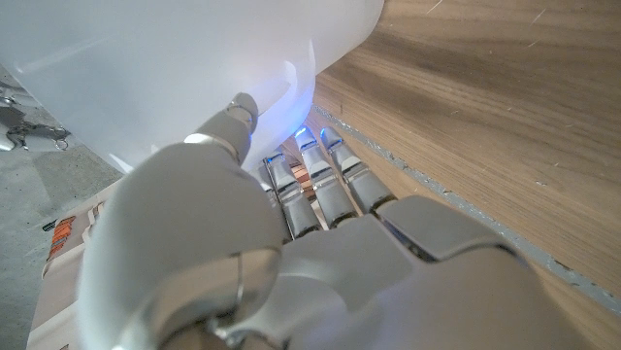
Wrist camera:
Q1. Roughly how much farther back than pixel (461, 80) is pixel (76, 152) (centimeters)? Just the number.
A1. 58.7

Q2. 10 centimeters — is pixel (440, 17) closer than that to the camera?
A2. no

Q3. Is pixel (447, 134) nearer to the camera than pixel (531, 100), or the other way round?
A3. pixel (531, 100)

